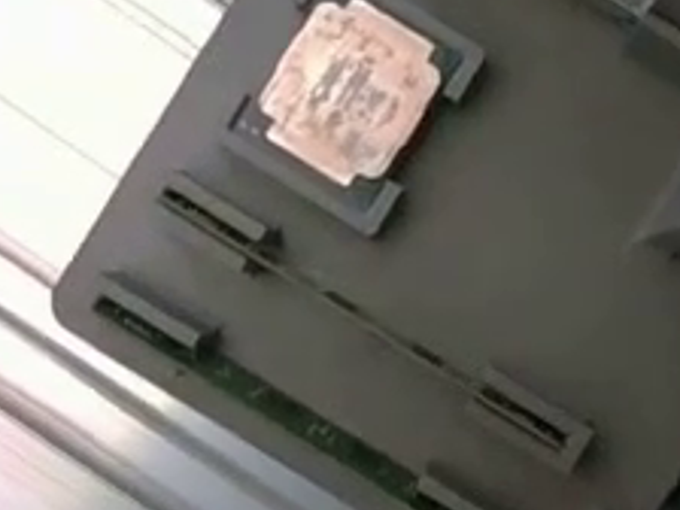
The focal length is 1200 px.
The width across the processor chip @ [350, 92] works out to 44 mm.
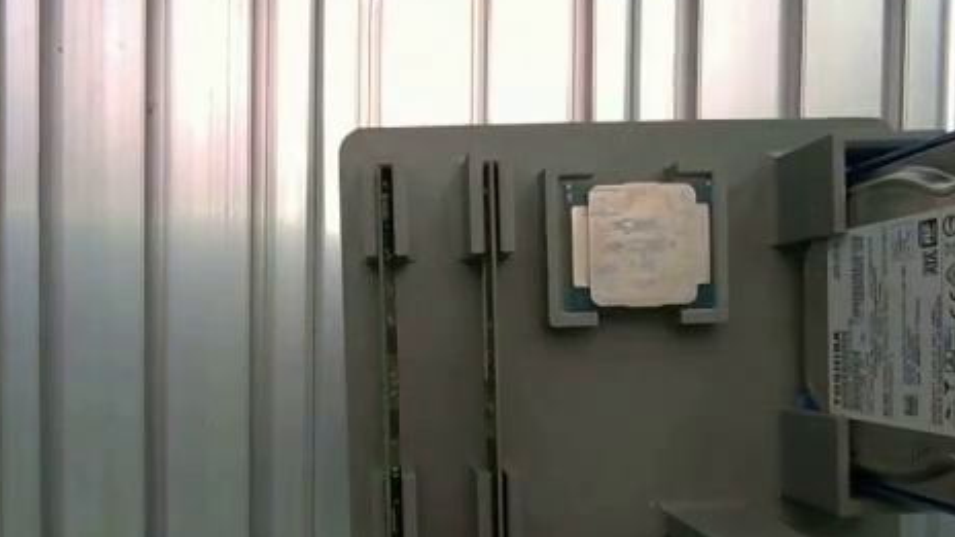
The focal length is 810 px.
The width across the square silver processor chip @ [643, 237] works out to 48 mm.
